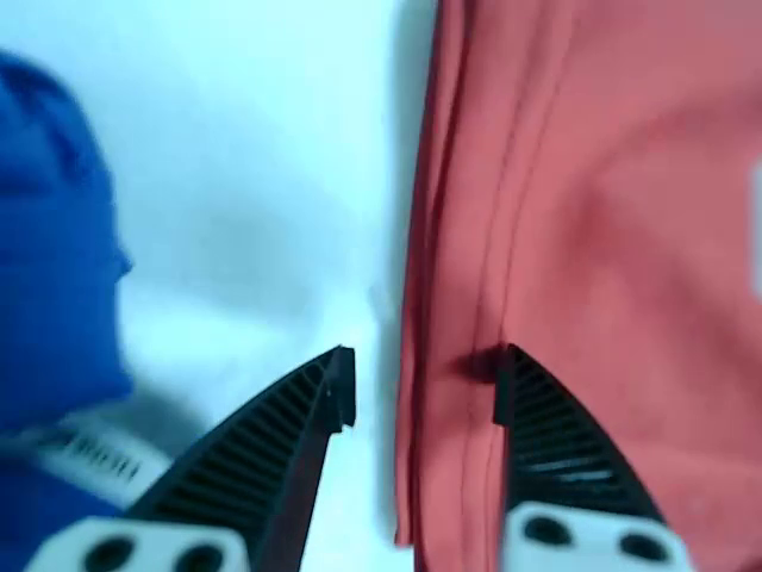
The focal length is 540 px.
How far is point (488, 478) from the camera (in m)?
0.142
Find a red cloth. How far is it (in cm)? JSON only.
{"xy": [591, 140], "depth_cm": 12.4}
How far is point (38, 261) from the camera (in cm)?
10.5
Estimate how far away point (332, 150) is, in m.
0.121
